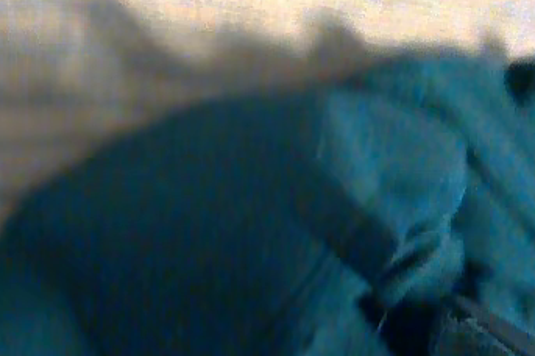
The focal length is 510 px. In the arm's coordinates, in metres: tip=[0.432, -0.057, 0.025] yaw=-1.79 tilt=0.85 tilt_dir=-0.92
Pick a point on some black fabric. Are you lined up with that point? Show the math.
Black fabric: at (442, 177)
Where the gripper would land, going straight down: (141, 305)
Error right in the picture ~ 0.082 m
Error up in the picture ~ 0.032 m
Picture right, in the arm's axes = (cos(yaw), sin(yaw)) = (cos(-1.79), sin(-1.79)) = (-0.217, -0.976)
Picture up, in the arm's axes = (-sin(yaw), cos(yaw)) = (0.976, -0.217)
Move = error right * picture right + error up * picture up = 0.082 * (-0.217, -0.976) + 0.032 * (0.976, -0.217) = (0.013, -0.087) m
Goal = tip + move = (0.432, -0.057) + (0.013, -0.087) = (0.445, -0.144) m
Distance to move = sqrt(0.013**2 + (-0.087)**2) = 0.088 m
Lined up (within 0.02 m)? 0.088 >= 0.02, so no
